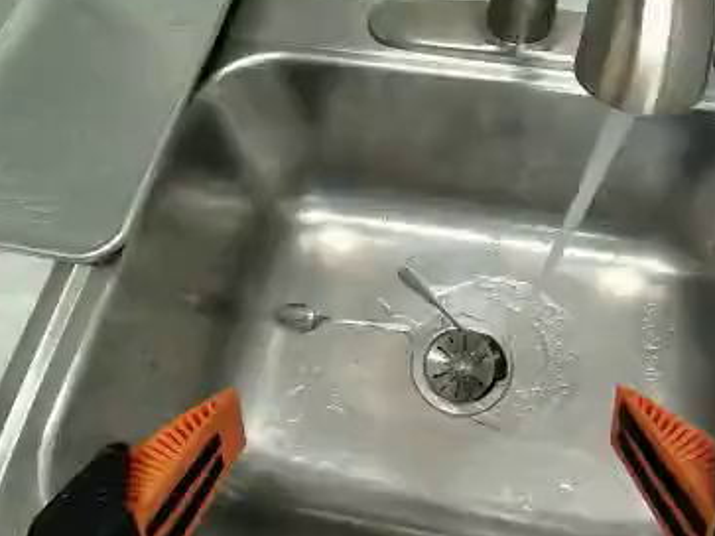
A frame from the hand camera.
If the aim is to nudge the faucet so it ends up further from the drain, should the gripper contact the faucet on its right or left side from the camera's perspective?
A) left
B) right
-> A
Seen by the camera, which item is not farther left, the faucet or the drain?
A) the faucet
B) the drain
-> A
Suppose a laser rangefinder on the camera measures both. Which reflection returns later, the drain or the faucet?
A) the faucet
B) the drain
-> B
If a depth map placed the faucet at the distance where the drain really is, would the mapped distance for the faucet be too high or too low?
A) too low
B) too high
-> B
